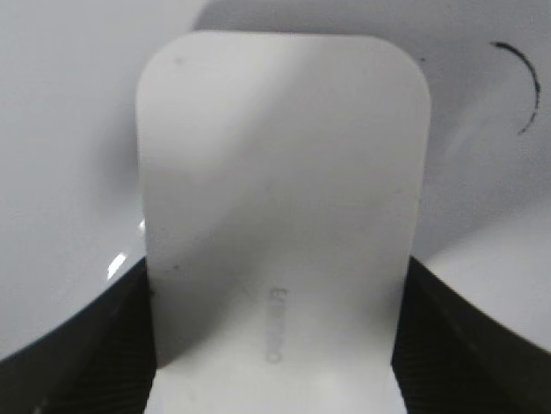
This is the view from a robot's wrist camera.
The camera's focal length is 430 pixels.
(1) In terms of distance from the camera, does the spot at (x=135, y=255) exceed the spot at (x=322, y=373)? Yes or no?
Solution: yes
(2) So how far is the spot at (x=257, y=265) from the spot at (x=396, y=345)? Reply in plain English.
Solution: Around 4.1cm.
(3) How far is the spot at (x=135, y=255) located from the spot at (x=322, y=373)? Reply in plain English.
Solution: My estimate is 7.0cm.
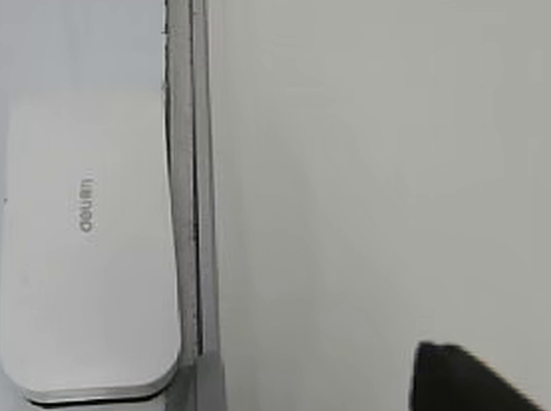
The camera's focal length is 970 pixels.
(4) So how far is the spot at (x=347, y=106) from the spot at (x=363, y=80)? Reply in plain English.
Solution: Around 1.7cm.
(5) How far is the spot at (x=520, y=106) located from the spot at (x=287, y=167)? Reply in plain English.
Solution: My estimate is 10.6cm.
